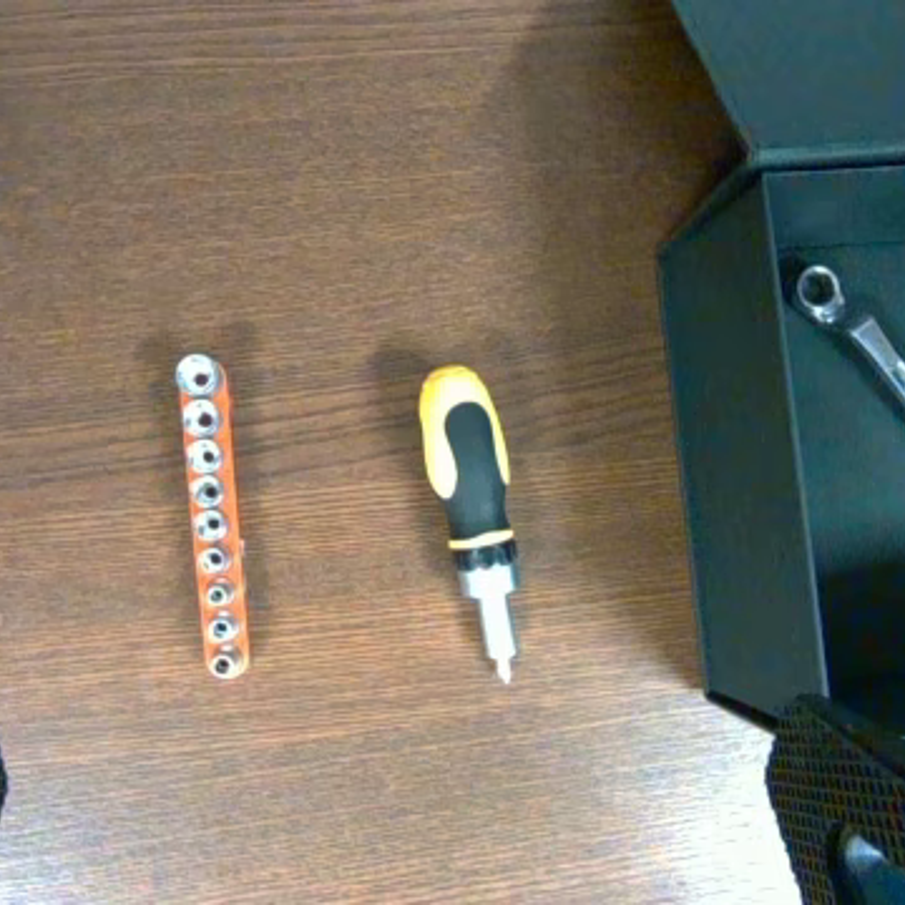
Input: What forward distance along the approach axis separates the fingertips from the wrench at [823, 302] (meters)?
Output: 0.253 m
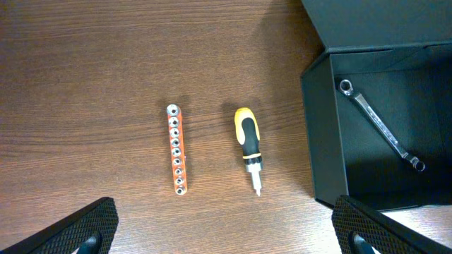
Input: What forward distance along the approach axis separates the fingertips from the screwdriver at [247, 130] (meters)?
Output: 0.193 m
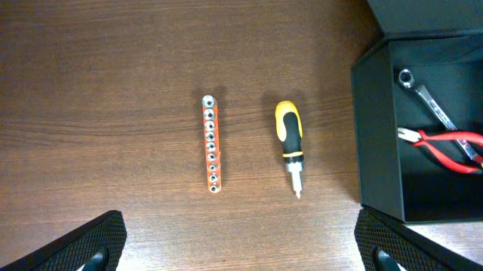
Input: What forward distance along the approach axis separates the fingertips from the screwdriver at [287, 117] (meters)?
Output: 0.196 m
